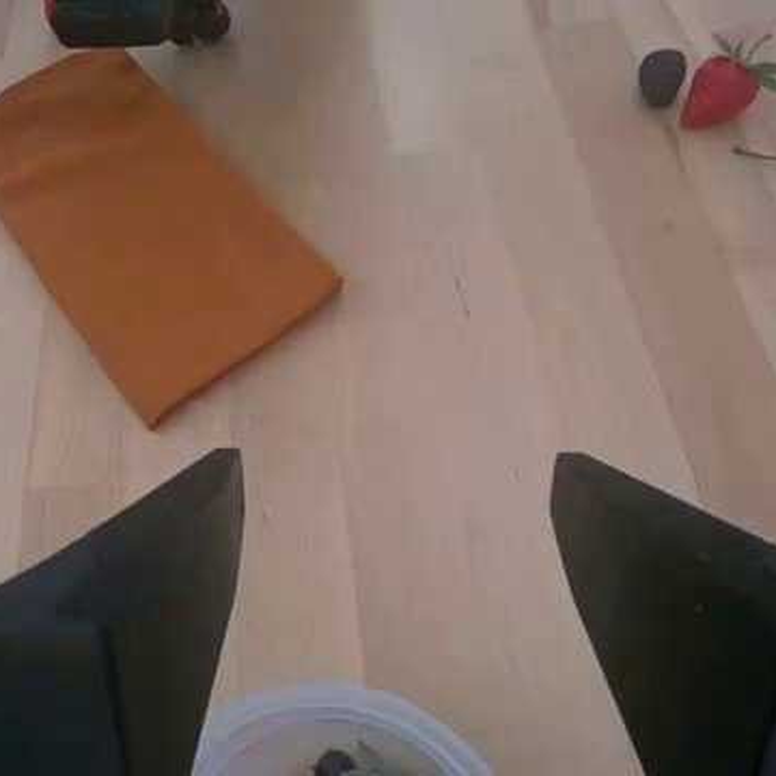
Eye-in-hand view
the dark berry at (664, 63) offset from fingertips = right 6.3 in, up 3.4 in, forward 11.9 in
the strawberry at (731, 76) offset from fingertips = right 7.3 in, up 3.1 in, forward 11.0 in
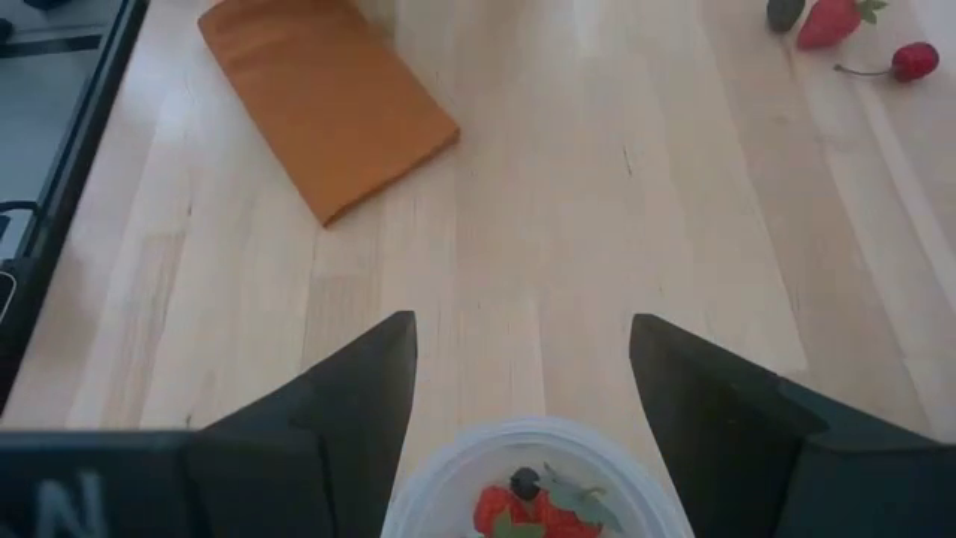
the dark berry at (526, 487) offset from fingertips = right 0.5 in, down 4.8 in, forward 3.2 in
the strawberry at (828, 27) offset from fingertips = right 8.9 in, up 3.7 in, forward 10.5 in
